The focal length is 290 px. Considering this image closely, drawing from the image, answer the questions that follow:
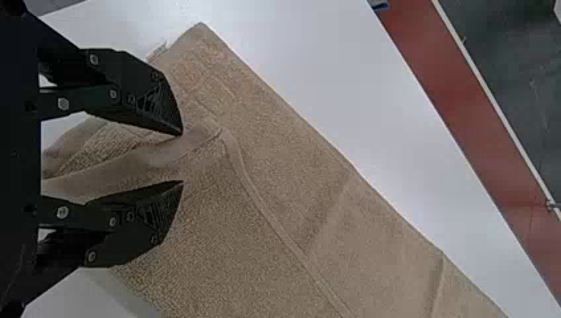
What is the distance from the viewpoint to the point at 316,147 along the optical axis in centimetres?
30.1

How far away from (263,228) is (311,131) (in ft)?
0.391

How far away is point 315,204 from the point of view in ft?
0.925

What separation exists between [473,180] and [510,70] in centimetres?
342.5

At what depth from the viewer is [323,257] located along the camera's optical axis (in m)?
0.275

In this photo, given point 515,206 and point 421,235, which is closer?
point 421,235

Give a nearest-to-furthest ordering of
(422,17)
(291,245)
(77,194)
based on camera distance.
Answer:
(77,194) < (291,245) < (422,17)

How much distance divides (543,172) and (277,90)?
12.050ft

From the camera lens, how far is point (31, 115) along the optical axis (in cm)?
9.6

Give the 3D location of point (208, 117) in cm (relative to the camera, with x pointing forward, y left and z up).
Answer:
(24.2, 6.1, 3.4)

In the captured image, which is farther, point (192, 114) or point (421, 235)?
point (421, 235)

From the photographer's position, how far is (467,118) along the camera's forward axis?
7.500 feet

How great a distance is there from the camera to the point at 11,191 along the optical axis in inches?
3.65

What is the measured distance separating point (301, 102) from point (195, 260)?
189mm

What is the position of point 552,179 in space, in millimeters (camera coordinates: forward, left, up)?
(2953, -2828, -226)

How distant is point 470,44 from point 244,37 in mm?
3054

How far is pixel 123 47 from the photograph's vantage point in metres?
0.228

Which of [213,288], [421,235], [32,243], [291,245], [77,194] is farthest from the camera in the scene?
[421,235]

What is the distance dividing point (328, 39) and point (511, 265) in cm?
48.9

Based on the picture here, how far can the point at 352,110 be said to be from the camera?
354 millimetres

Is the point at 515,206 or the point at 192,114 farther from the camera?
the point at 515,206

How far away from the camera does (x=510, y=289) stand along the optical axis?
1.532ft

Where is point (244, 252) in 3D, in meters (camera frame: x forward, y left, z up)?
(0.237, 0.030, -0.078)
